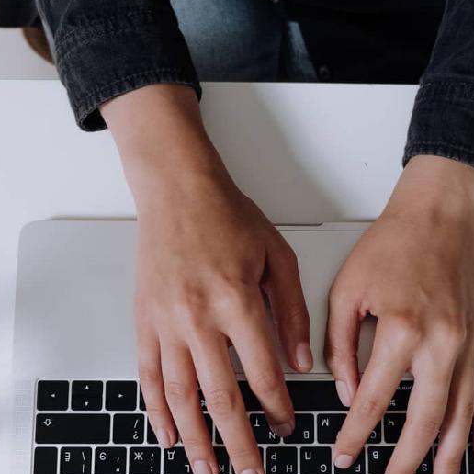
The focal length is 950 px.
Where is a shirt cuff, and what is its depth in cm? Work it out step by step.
Location: (119, 60)
Opposite edges: (60, 78), (184, 39)
Size in pixels = sqrt((184 - 60)^2 + (78 - 39)^2) = 130 px
Real size ≈ 7.6 cm
Depth = focal length * real size / size in pixels = 950 * 7.6 / 130 = 55.5 cm
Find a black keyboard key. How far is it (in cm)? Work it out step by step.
Location: (73, 429)
Opposite edges: (35, 429), (110, 429)
Size in pixels = 110 - 35 = 75 px
Real size ≈ 4.2 cm
Depth = focal length * real size / size in pixels = 950 * 4.2 / 75 = 53.2 cm
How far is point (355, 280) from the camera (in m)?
0.536
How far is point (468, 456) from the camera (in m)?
0.532
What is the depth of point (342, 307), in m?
0.535
